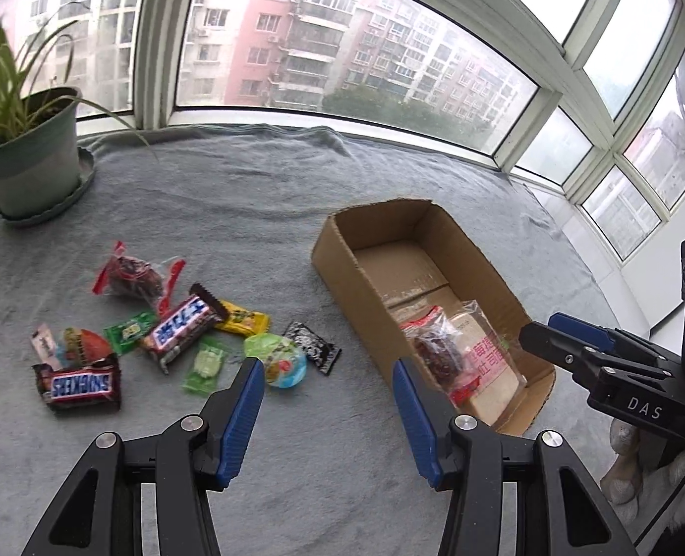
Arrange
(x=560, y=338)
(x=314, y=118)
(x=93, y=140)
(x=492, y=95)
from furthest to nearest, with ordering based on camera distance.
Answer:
(x=492, y=95), (x=314, y=118), (x=93, y=140), (x=560, y=338)

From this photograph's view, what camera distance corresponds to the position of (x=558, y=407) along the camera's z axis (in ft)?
1.047

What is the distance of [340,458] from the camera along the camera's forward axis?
204mm

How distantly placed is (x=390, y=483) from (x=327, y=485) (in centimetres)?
5.3

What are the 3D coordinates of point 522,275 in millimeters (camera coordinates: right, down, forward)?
(318, -6, 473)

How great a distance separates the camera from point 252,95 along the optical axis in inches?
16.96

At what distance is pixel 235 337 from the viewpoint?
0.235 metres

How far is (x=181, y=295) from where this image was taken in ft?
0.779

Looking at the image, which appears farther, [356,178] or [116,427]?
[356,178]

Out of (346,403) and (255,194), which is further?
(255,194)

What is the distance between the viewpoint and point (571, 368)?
0.121 m

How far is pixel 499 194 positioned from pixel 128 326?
779 millimetres

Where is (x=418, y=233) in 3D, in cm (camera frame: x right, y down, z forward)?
(9.9, -5.7, 38.6)

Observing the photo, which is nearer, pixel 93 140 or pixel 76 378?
pixel 76 378

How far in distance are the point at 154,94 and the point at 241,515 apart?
48.2cm

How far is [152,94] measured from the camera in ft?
0.987

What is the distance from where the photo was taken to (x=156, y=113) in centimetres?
33.4

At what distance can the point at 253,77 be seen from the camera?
404 millimetres

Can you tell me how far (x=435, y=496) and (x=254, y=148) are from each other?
0.483m

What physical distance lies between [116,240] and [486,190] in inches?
28.13

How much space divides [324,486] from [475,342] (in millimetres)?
181

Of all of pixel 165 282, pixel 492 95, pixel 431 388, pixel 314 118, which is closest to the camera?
pixel 431 388

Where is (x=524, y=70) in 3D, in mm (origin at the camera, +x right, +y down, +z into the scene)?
(455, -513, 519)
